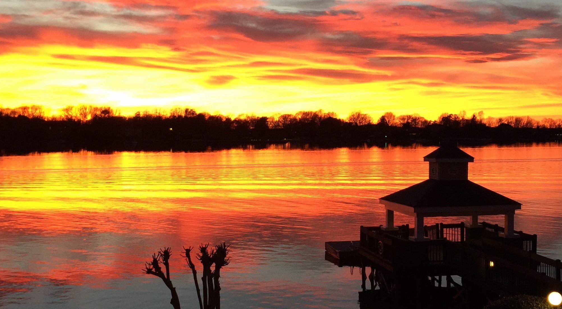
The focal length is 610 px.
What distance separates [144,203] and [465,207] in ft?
163

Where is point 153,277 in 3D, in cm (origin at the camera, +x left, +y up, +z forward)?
(727, -702, 3450)

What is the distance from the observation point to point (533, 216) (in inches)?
2197

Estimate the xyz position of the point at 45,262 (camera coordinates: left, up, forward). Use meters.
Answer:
(14.74, -6.76, 37.98)

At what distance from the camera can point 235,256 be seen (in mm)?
39314

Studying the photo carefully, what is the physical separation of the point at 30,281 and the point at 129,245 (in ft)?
37.5

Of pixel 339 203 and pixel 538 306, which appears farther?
pixel 339 203

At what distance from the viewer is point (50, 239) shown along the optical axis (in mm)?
46039

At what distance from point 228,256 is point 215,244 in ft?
15.7

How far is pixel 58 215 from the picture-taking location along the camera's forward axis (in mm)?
59041

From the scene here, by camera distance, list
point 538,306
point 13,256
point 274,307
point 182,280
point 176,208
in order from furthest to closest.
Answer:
point 176,208, point 13,256, point 182,280, point 274,307, point 538,306

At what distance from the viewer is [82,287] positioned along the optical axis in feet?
104

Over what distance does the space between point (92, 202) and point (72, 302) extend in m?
43.6

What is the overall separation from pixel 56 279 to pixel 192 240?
45.6ft

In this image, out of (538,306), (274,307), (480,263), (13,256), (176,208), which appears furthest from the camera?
(176,208)

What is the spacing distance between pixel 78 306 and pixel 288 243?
18.7 metres

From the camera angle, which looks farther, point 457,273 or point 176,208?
point 176,208

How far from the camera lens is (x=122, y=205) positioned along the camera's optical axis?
68.3m

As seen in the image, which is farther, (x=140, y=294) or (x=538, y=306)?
(x=140, y=294)

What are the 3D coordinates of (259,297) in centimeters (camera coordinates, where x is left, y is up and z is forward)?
(105, -705, 2998)

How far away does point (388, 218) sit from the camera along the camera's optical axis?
29888 millimetres

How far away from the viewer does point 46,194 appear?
254 feet

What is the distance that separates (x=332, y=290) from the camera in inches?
1235
